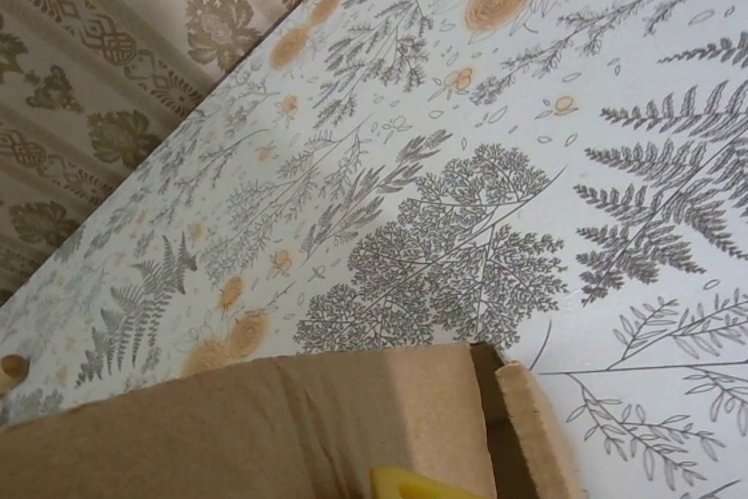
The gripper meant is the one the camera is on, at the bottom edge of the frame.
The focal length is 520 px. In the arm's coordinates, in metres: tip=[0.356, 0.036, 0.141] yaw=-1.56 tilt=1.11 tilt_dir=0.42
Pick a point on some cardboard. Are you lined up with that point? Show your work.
Cardboard: pixel (208, 494)
Where the gripper would land if lowered straight down: (333, 495)
Gap right in the image: about 0.001 m
Gap up in the image: about -0.003 m
Image right, in the arm's axes = (cos(yaw), sin(yaw)) = (cos(-1.56), sin(-1.56)) = (0.011, -1.000)
Image up, in the arm's axes = (-sin(yaw), cos(yaw)) = (1.000, 0.011)
Move = gap right * image right + gap up * image up = 0.001 * (0.011, -1.000) + (-0.003) * (1.000, 0.011) = (-0.003, -0.001) m
New position = tip + move = (0.356, 0.036) + (-0.003, -0.001) = (0.353, 0.035) m
Distance to move = sqrt((-0.003)^2 + (-0.001)^2) = 0.003 m
Lined up (within 0.02 m)? 0.003 < 0.02, so yes
